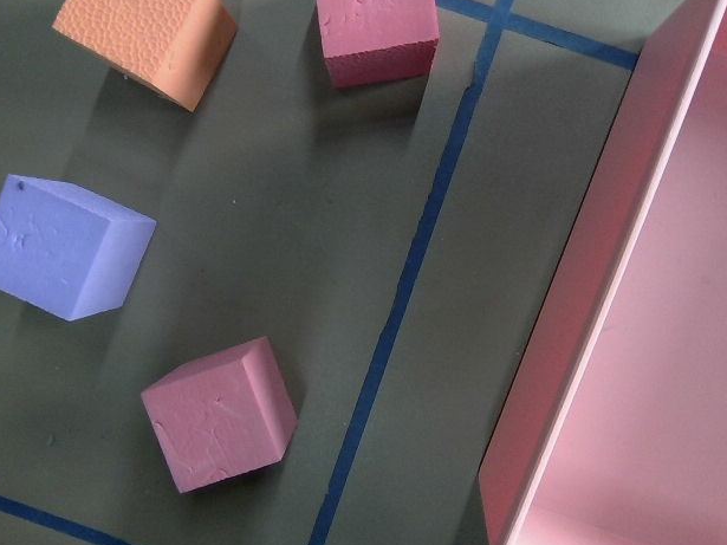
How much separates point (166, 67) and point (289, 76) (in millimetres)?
77

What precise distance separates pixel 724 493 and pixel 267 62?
1.277ft

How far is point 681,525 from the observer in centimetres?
34.1

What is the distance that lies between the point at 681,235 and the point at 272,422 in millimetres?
265

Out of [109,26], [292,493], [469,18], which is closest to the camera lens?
[109,26]

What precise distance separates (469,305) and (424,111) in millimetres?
122

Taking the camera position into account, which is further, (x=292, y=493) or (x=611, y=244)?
(x=292, y=493)

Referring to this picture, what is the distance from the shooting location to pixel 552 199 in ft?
1.09

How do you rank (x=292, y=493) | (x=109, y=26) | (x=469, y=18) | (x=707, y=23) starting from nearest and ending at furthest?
(x=707, y=23), (x=109, y=26), (x=469, y=18), (x=292, y=493)

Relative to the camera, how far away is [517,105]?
32.9 centimetres

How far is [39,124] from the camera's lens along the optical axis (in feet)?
1.12

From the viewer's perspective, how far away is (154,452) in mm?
354

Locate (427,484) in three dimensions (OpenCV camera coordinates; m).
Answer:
(0.041, 0.134, 0.348)

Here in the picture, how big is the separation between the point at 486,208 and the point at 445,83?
0.08 meters

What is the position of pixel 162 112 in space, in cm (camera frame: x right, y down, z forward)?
(-12.4, -9.9, 33.9)

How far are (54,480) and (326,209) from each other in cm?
25.0

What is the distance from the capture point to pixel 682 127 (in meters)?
0.32

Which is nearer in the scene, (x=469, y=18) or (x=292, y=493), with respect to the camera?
(x=469, y=18)

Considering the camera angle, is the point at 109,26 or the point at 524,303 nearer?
the point at 109,26

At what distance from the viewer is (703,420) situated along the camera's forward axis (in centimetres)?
33.5

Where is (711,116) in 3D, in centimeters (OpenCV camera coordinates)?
(20.8, -9.4, 32.3)

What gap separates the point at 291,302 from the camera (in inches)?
13.53

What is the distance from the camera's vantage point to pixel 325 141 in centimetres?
33.6
